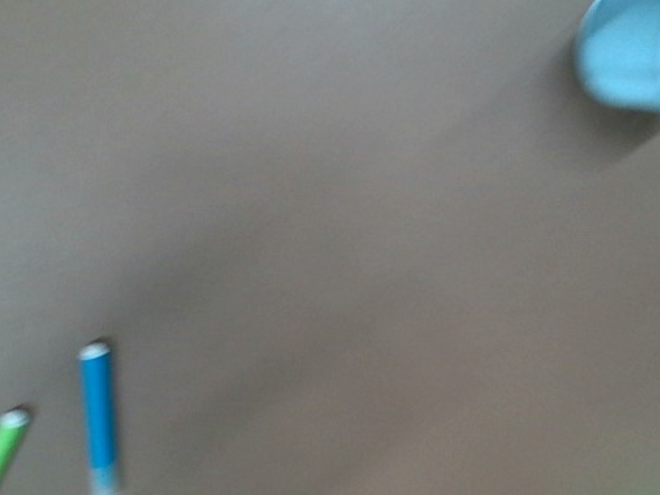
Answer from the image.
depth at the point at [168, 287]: 0.422 metres
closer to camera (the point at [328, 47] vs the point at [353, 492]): the point at [328, 47]
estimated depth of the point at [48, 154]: 0.390 metres
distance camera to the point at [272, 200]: 0.410 metres
